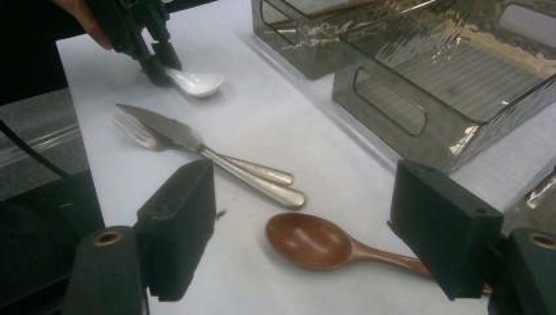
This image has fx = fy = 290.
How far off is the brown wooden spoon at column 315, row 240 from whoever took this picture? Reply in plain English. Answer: As far as I can tell, the brown wooden spoon at column 315, row 240 is 8.1 inches from the camera.
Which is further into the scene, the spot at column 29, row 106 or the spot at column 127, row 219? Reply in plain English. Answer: Of the spot at column 29, row 106 and the spot at column 127, row 219, the more distant from the viewpoint is the spot at column 29, row 106.
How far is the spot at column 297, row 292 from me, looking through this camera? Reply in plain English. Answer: The range from the camera to the spot at column 297, row 292 is 8.0 inches.
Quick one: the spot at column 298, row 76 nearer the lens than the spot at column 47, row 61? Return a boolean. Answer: true
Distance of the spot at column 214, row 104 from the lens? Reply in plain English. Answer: The spot at column 214, row 104 is at a depth of 13.1 inches.
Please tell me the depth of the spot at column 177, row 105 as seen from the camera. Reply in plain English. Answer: The spot at column 177, row 105 has a depth from the camera of 13.1 inches.
